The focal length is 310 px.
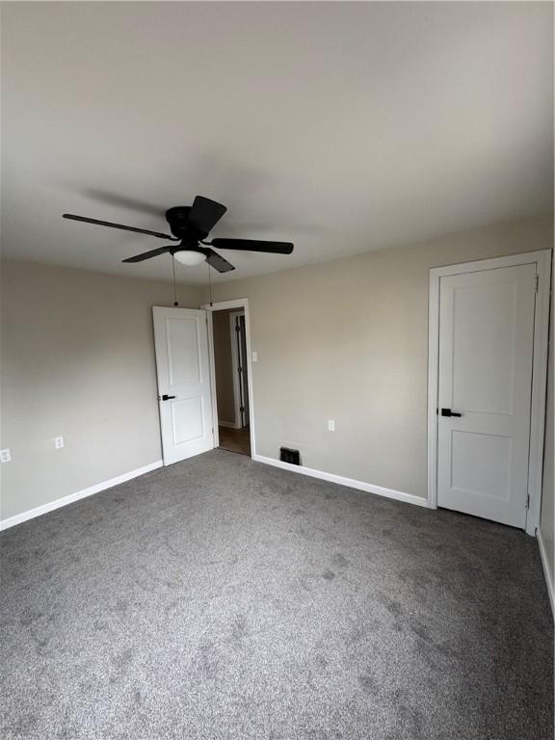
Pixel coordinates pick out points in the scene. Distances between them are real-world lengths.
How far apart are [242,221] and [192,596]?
2440mm

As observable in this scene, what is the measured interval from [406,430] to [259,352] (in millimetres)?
1912

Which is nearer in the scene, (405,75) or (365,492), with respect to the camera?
(405,75)

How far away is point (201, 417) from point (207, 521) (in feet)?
6.20

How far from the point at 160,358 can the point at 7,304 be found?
154cm

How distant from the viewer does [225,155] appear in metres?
1.40

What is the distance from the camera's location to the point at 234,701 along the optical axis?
53.7 inches

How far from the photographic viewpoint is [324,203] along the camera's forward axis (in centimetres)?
191

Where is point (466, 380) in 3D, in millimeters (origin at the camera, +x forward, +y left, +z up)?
(2553, -1547, -83)

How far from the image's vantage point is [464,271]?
249cm

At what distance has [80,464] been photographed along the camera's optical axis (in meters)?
3.30

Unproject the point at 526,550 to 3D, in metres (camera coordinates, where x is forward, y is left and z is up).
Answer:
(2.25, -1.79, -1.30)

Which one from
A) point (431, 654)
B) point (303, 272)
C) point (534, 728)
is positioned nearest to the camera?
point (534, 728)

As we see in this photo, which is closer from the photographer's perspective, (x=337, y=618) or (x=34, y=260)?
(x=337, y=618)

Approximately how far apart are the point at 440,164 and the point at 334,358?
1.98 metres

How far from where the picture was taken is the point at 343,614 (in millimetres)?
1785

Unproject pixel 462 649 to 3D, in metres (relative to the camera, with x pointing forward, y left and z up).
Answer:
(1.56, -0.92, -1.40)

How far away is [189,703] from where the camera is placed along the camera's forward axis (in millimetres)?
1363

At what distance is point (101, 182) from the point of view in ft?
5.22

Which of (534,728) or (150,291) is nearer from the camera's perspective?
(534,728)

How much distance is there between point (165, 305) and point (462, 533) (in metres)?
3.90

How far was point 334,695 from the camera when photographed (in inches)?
54.4

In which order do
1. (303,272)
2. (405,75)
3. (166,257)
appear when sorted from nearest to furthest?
(405,75) < (166,257) < (303,272)
